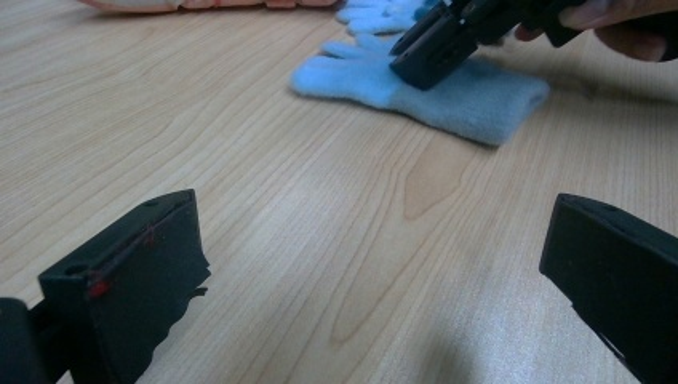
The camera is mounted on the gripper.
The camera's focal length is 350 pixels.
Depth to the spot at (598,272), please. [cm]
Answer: About 7.0 cm
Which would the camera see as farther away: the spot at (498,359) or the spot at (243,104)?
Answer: The spot at (243,104)
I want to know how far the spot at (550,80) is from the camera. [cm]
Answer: About 22.7 cm
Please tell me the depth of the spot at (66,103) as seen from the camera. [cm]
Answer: About 18.7 cm
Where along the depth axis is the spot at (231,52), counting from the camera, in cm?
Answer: About 23.0 cm
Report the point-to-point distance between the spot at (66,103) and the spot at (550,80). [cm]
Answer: About 29.2 cm
